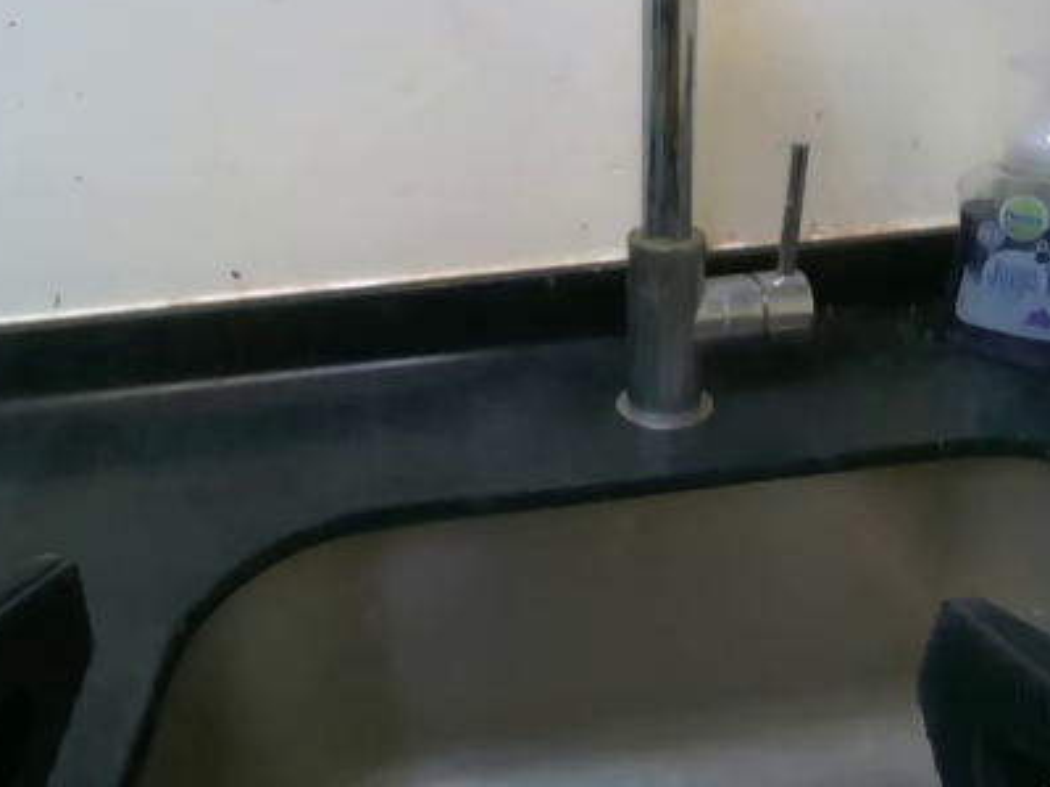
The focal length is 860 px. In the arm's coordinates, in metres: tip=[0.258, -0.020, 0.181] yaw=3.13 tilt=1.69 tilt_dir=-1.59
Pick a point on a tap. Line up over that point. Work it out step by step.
Tap: pixel (661, 130)
Going straight down, the gripper lands: below the image
Offset right in the image ≈ 0.048 m
Offset up in the image ≈ 0.375 m
Image right, in the arm's axes = (cos(yaw), sin(yaw)) = (cos(3.13), sin(3.13)) = (-1.000, 0.012)
Image up, in the arm's axes = (-sin(yaw), cos(yaw)) = (-0.012, -1.000)
Move = offset right × image right + offset up × image up = 0.048 × (-1.000, 0.012) + 0.375 × (-0.012, -1.000) = (-0.053, -0.374) m
Goal = tip + move = (0.258, -0.020) + (-0.053, -0.374) = (0.205, -0.394) m
Length of the move = √((-0.053)² + (-0.374)²) = 0.378 m
Lined up to begin with (within 0.02 m)? 0.378 ≥ 0.02, so no
